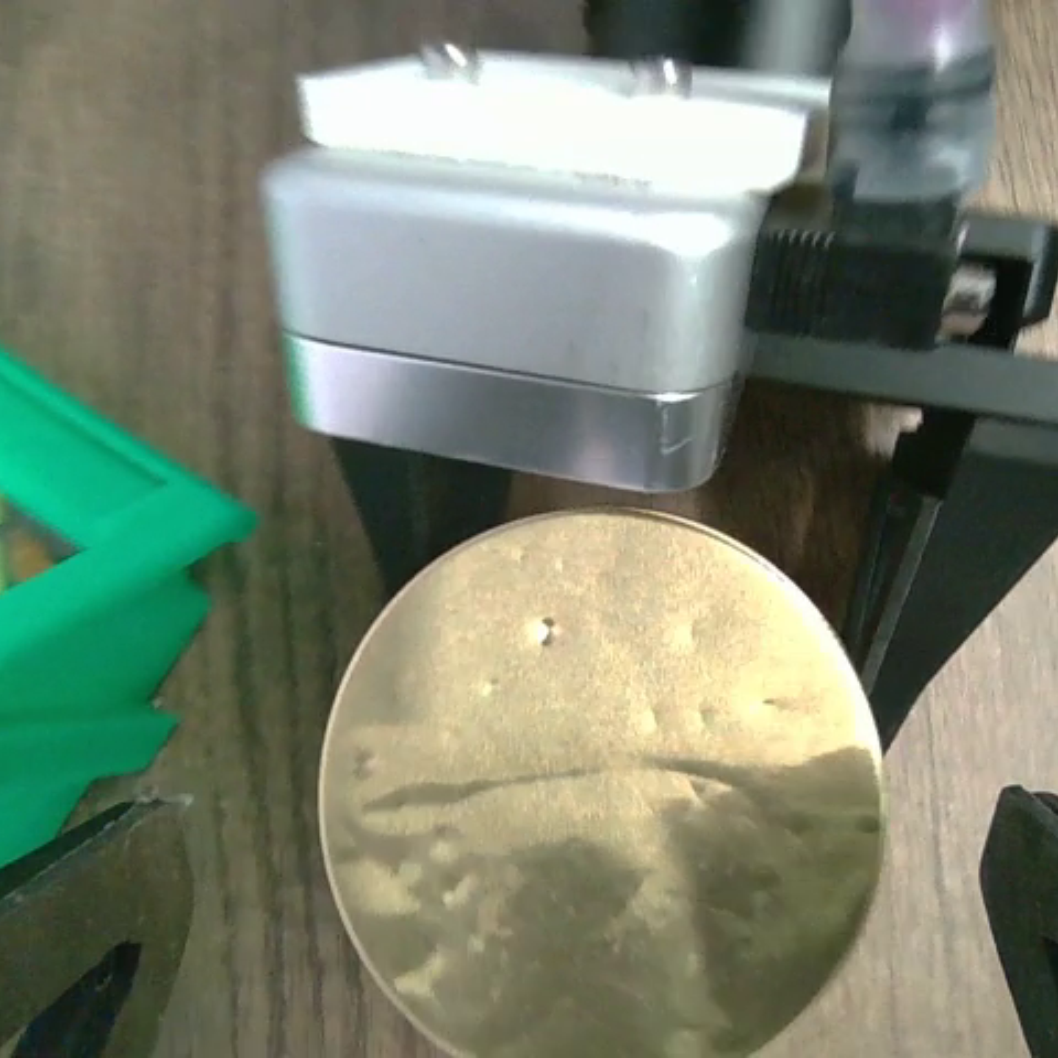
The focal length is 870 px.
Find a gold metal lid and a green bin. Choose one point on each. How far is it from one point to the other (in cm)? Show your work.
Gold metal lid: at (600, 781), depth: about 12.1 cm
Green bin: at (84, 574), depth: about 14.9 cm
Offset in the image plane: about 9.3 cm
Depth offset = 14.9 - 12.1 = 2.8 cm
Distance = sqrt(offset in the image plane^2 + depth offset^2) = sqrt(9.3^2 + 2.8^2) = 9.7 cm
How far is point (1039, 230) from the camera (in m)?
0.116
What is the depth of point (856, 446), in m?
0.192
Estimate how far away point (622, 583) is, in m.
0.123
